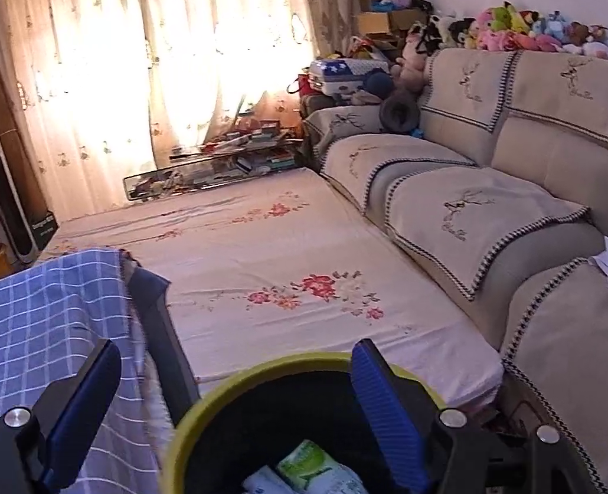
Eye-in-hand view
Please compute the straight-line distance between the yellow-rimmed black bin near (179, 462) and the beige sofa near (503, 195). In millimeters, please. Around 1132 millimeters, point to point.
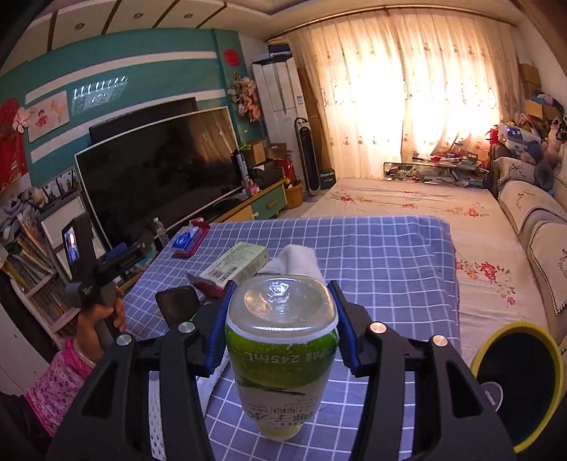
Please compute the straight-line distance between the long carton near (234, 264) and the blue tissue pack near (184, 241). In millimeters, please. Around 200 millimeters, point to point.
